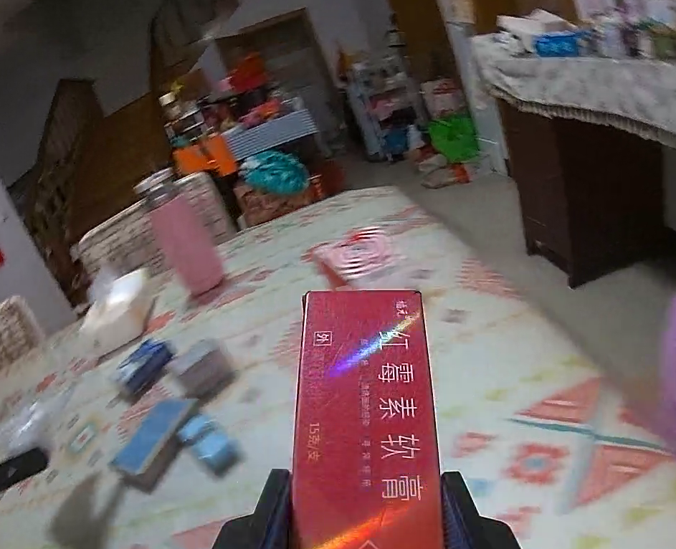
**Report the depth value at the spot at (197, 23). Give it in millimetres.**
The camera is 4174 mm from the spot at (197, 23).

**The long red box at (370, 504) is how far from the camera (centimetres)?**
I'd estimate 9.9 cm.

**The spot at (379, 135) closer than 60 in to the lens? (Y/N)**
N

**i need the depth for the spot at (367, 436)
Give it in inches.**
Somewhere near 4.4 in.

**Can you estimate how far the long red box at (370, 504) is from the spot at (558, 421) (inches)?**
That's roughly 7.2 in.

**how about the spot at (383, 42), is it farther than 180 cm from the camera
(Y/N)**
Y

